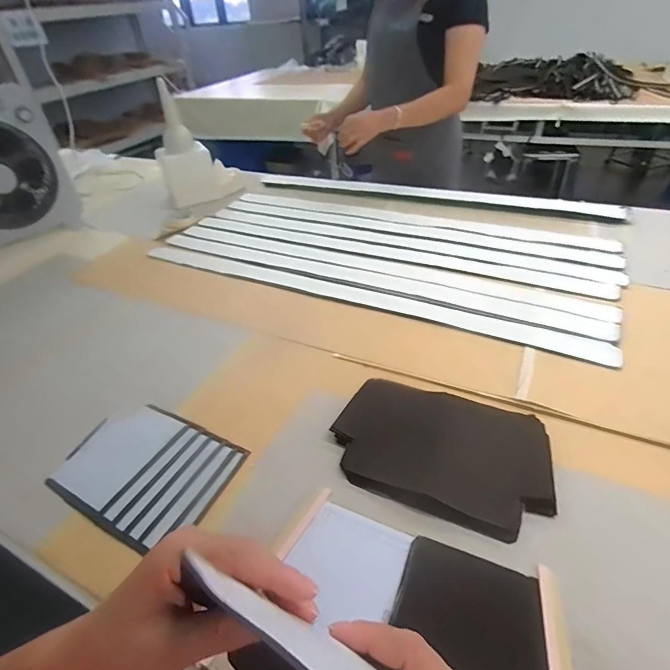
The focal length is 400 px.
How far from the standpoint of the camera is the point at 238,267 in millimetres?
1002

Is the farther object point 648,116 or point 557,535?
point 648,116

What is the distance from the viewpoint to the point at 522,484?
508 mm

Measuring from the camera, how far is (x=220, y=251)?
1036 mm

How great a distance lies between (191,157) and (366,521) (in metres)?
1.141

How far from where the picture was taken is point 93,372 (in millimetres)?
1008

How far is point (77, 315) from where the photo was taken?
93.7 cm

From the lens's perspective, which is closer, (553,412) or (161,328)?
(553,412)

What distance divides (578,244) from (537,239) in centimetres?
8.9

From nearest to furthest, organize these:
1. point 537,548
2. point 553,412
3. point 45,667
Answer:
point 45,667 → point 537,548 → point 553,412

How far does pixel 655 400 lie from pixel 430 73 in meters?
0.956

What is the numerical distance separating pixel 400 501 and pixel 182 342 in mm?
700

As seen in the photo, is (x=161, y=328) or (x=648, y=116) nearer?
(x=161, y=328)

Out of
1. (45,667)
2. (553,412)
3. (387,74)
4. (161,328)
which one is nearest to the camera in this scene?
(45,667)

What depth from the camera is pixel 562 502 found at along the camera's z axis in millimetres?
490

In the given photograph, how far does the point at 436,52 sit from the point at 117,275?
3.270 feet

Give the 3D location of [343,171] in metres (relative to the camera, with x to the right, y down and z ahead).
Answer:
(0.051, -0.980, 2.400)

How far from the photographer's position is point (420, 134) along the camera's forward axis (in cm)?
124.5

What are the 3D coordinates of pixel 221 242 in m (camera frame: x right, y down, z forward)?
(-0.305, -0.249, 1.079)

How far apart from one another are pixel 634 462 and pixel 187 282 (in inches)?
38.43

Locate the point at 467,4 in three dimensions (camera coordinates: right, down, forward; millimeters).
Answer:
(320, -801, 974)

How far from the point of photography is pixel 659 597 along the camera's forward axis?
0.409 meters

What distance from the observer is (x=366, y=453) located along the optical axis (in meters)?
0.556
